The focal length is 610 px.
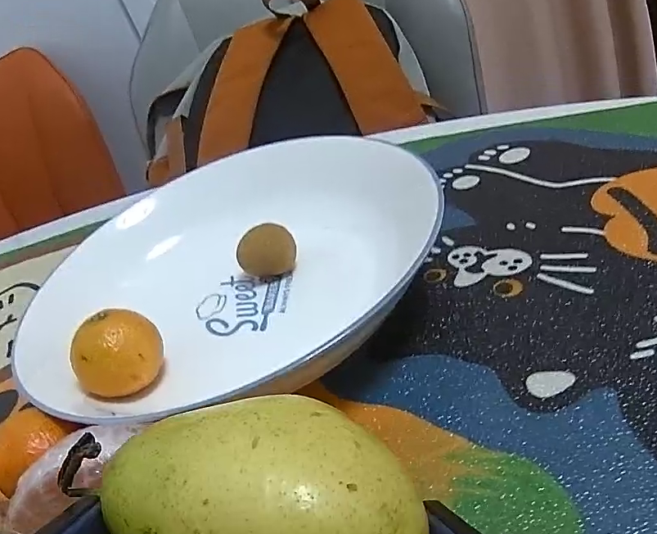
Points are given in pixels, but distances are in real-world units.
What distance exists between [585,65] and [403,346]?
1.366 metres

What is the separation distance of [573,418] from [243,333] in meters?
0.143

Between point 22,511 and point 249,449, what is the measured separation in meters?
0.101

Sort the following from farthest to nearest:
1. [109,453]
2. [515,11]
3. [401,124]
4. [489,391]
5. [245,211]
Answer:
[515,11]
[401,124]
[245,211]
[489,391]
[109,453]

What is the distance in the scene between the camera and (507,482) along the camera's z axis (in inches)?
6.78

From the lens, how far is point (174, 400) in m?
0.235

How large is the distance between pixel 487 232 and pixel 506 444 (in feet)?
0.408

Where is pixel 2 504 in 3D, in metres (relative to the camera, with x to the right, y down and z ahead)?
(-0.120, 0.085, 0.189)

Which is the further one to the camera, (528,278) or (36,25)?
(36,25)

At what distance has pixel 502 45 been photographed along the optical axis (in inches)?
52.91

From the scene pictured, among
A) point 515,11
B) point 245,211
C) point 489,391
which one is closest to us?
point 489,391

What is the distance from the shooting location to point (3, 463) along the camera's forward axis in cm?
19.6

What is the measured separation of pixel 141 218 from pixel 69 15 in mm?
827

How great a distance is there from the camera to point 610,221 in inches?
10.38

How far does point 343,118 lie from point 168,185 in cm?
31.5

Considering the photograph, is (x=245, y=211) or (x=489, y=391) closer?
(x=489, y=391)

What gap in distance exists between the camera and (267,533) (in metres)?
0.103

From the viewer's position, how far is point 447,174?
0.343 meters

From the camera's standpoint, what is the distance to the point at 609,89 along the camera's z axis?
1.359 metres

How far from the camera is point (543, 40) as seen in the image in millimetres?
1325

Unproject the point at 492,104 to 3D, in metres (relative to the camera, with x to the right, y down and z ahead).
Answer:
(0.401, -0.402, 1.424)

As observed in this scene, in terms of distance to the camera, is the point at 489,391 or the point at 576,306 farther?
the point at 576,306

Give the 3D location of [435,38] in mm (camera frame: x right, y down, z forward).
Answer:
(122, -255, 641)
